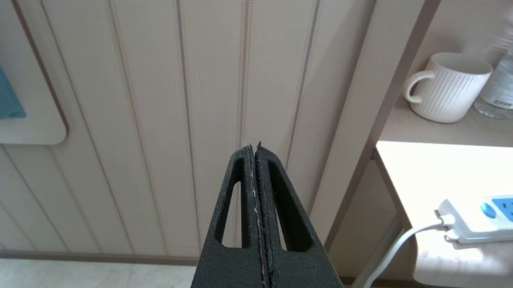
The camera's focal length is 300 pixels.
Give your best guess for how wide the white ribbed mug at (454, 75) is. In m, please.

0.090

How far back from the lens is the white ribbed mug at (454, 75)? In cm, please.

44.0

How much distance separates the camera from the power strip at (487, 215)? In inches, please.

12.7

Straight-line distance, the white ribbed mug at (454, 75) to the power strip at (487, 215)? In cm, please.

22.9

